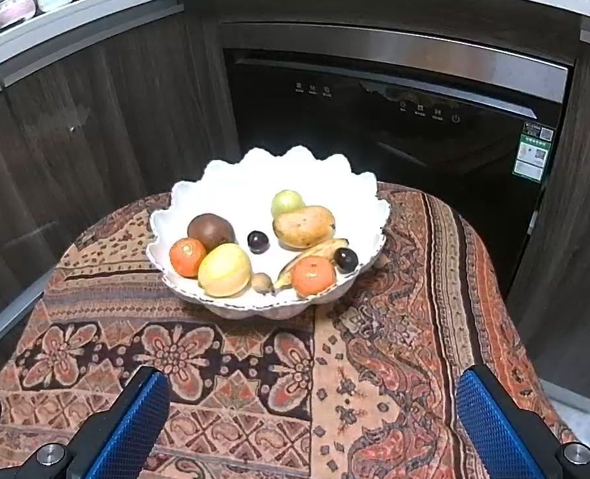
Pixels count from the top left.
[INFO] pixel (x=84, y=466) depth estimate: 69 mm
[INFO] pixel (x=172, y=470) depth estimate: 308 mm
[INFO] pixel (x=356, y=463) depth estimate: 303 mm
[INFO] pixel (x=177, y=313) depth estimate: 455 mm
[INFO] pixel (x=327, y=240) depth estimate: 469 mm
[INFO] pixel (x=520, y=83) depth estimate: 437 mm
